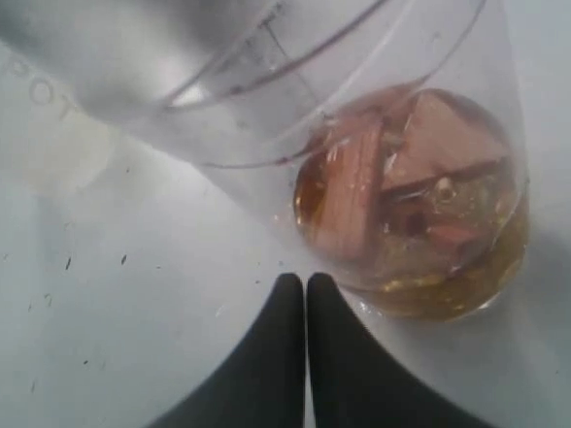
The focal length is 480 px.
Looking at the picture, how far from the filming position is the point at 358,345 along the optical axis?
0.276 ft

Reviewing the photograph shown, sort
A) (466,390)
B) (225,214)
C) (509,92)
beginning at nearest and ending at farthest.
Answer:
(466,390) < (509,92) < (225,214)

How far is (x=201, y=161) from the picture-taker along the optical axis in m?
0.324

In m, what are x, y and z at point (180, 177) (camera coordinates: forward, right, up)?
(0.331, -0.073, 0.026)

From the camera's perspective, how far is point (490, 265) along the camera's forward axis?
200 mm

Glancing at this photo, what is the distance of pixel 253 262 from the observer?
263 millimetres

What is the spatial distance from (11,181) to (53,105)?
136mm

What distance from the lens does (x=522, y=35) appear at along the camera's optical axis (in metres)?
0.260

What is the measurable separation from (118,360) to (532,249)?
0.711 feet

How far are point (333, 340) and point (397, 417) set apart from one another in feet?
0.081

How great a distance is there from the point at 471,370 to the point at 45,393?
0.233 m

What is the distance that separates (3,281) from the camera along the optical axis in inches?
14.09

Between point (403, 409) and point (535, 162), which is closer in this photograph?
point (403, 409)

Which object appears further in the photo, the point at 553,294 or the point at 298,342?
the point at 553,294

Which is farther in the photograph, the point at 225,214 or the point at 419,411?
the point at 225,214

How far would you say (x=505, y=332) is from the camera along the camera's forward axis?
0.622ft

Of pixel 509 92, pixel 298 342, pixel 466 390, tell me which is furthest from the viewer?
pixel 509 92

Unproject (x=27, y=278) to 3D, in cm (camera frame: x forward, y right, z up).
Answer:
(34.8, -18.3, -4.5)

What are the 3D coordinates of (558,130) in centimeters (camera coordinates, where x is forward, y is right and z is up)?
(22.2, 12.7, 3.9)

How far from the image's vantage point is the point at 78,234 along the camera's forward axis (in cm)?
34.8

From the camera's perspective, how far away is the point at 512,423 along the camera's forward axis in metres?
0.174

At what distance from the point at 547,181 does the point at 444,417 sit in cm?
18.3

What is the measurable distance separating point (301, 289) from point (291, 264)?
0.143 metres
